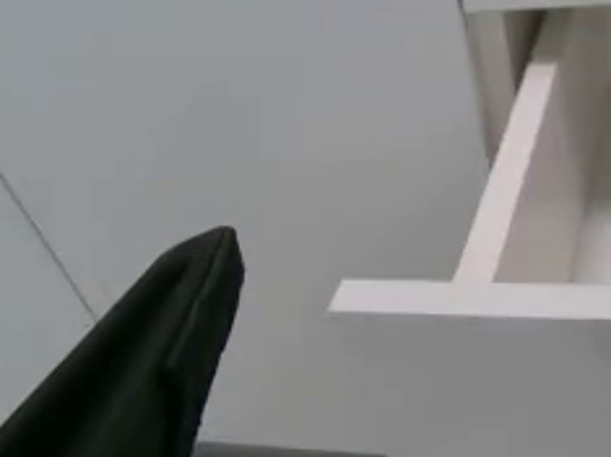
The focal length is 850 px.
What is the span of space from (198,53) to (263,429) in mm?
376

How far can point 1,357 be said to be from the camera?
34.41 inches

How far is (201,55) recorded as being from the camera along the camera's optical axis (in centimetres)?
57.4

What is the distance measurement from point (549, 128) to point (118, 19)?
0.281 meters

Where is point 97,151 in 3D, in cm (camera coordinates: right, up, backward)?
(-14.1, 5.2, -65.8)

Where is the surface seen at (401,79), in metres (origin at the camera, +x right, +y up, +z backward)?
(0.061, 0.091, -0.527)

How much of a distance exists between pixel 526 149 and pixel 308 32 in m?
0.166

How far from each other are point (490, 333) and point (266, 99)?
306mm

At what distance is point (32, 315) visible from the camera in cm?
81.0

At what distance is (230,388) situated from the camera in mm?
781

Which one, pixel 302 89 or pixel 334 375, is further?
pixel 334 375

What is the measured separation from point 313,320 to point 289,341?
0.119 ft

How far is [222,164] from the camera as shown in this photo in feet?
2.044

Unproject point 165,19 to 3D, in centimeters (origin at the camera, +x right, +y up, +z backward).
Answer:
(-8.1, 12.7, -56.7)

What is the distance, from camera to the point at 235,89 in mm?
579

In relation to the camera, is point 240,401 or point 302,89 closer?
point 302,89

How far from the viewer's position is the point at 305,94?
22.07 inches

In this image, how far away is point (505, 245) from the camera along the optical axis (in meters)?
0.391

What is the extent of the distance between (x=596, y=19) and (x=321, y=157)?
239 millimetres

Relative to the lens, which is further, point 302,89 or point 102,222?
point 102,222

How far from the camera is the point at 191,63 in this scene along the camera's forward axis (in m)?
0.581
